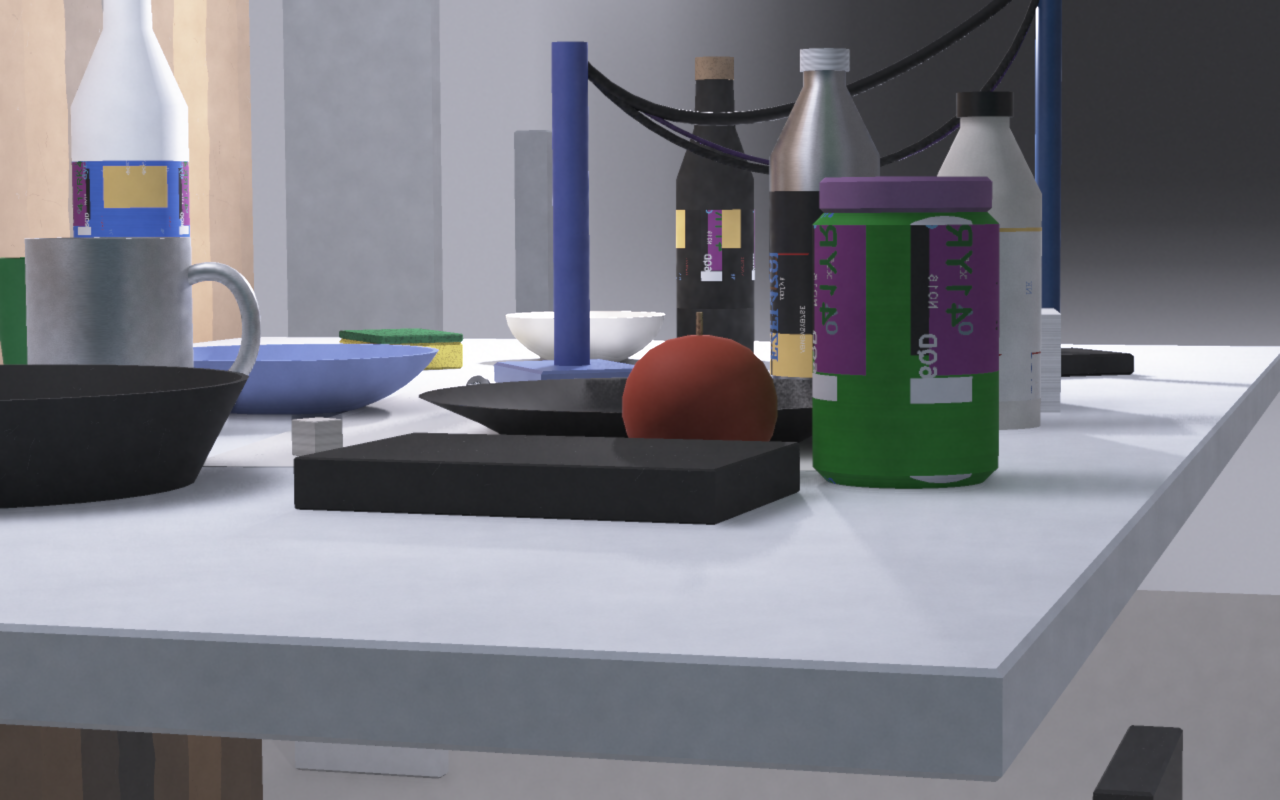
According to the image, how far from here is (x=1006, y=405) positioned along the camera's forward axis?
1355 millimetres

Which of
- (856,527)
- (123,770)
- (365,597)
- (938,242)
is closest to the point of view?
(365,597)

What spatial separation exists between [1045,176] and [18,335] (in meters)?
0.710

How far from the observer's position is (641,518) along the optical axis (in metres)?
0.973

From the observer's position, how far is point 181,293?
4.410ft

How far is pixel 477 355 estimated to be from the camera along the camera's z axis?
206.3cm

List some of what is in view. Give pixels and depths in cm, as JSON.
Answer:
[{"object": "jar", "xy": [905, 332], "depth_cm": 106.8}, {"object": "box", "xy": [550, 477], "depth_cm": 98.4}]

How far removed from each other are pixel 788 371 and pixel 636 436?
1.487 feet

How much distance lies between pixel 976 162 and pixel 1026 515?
403 millimetres

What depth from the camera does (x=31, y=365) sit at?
1234mm

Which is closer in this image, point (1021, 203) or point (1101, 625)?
point (1101, 625)

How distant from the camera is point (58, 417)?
1.020m

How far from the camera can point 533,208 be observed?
4708 mm

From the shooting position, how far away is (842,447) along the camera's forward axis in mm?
1084

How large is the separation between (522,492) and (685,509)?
0.066 metres

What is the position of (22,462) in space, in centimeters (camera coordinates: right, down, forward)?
(-24.5, 2.5, 102.4)

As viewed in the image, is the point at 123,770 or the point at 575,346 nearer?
the point at 575,346

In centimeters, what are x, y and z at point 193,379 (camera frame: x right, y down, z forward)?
(-20.7, -0.9, 119.5)
